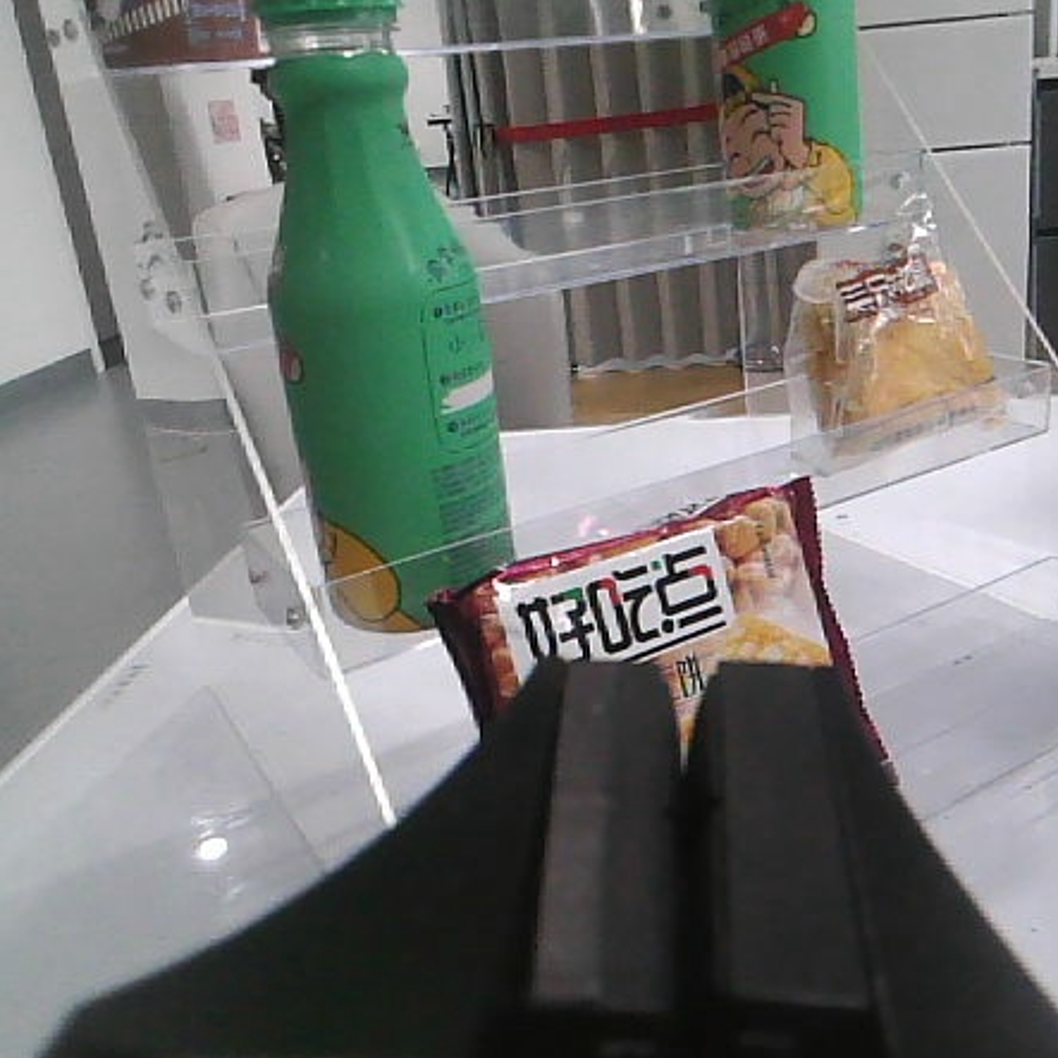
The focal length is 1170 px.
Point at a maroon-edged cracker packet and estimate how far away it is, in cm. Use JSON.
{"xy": [660, 617], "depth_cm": 37.9}
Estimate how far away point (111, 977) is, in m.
0.40
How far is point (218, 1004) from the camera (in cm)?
6.2
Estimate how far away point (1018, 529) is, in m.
0.69
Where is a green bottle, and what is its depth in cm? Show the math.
Location: (385, 318)
Edge pixels: (271, 309), (473, 271)
Size in pixels = √((473 - 271)² + (309 - 271)²) = 206 px
True size ≈ 6.4 cm
Depth = focal length · true size / size in pixels = 1170 · 6.4 / 206 = 36.3 cm
